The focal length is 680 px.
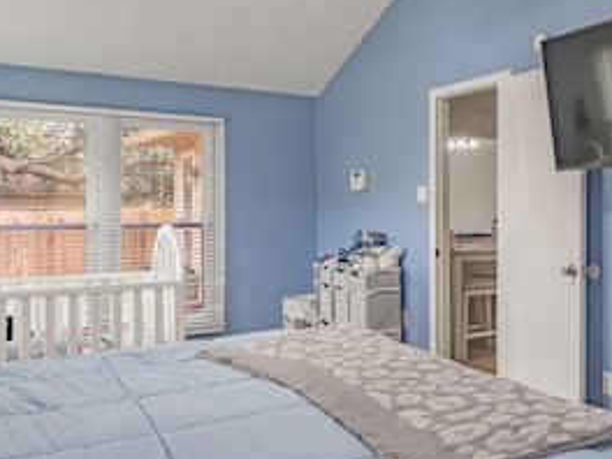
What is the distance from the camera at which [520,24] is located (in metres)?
3.63

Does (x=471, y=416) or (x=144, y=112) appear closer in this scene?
(x=471, y=416)

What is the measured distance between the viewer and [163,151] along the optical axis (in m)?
5.79

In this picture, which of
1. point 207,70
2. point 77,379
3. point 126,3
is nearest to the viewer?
point 77,379

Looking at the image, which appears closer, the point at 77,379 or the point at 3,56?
the point at 77,379

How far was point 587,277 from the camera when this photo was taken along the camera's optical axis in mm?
3212

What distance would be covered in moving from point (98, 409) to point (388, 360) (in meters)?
0.84

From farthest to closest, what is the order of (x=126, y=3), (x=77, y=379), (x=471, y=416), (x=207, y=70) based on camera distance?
1. (x=207, y=70)
2. (x=126, y=3)
3. (x=77, y=379)
4. (x=471, y=416)

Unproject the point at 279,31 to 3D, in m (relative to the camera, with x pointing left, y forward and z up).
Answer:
(0.17, 5.09, 1.47)

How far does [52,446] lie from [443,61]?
335 centimetres

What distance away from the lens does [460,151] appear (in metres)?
5.72

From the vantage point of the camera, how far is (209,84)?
226 inches

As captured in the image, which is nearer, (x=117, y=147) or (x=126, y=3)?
(x=126, y=3)

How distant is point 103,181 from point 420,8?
2725 mm

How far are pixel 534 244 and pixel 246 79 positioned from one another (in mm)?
3066

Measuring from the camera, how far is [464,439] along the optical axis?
1.53 metres

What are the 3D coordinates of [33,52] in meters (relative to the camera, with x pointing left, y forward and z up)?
(1.82, 5.10, 1.24)

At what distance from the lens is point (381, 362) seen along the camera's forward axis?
2192mm

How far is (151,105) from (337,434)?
4383 millimetres

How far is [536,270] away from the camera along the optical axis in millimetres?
3494

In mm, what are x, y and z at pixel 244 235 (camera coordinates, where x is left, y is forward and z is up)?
(464, 5922, -36)

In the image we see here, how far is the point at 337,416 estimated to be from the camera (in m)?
1.78

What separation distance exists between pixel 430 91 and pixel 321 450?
10.8 feet
